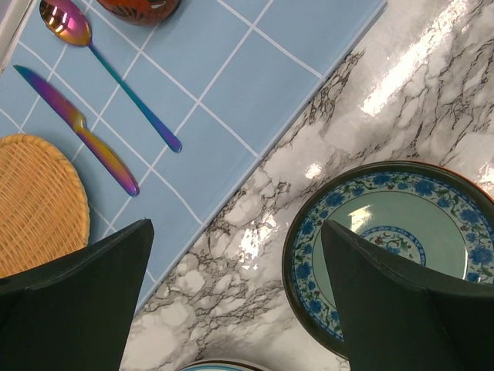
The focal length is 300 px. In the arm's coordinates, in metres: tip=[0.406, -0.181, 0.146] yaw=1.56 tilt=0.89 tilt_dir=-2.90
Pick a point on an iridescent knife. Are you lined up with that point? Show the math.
Iridescent knife: at (65, 110)
Where the gripper would land, going straight down: (284, 207)
Gap right in the picture: about -0.237 m
Gap up in the picture: about 0.102 m
Picture right, in the arm's axes = (cos(yaw), sin(yaw)) = (cos(1.56), sin(1.56)) = (0.011, 1.000)
Picture up, in the arm's axes = (-sin(yaw), cos(yaw)) = (-1.000, 0.011)
Move = gap right * picture right + gap up * picture up = -0.237 * (0.011, 1.000) + 0.102 * (-1.000, 0.011) = (-0.105, -0.236) m
Target = tip + move = (0.406, -0.181) + (-0.105, -0.236) = (0.301, -0.417) m
Distance to move = sqrt((-0.105)^2 + (-0.236)^2) = 0.258 m
Lined up (within 0.02 m)? 0.258 >= 0.02, so no
